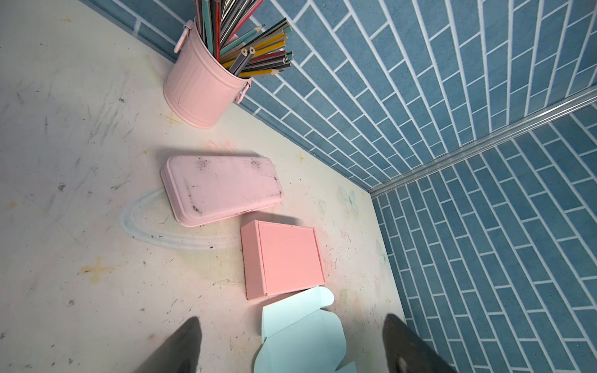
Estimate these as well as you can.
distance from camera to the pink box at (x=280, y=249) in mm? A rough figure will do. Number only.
342
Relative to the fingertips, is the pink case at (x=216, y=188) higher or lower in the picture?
higher
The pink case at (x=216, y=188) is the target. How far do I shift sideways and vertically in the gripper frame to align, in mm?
left 104 / down 31
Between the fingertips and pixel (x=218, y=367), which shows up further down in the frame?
pixel (x=218, y=367)
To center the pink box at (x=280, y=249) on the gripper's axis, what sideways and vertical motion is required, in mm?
left 12 / down 128
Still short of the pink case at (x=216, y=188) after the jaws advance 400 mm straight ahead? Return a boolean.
false
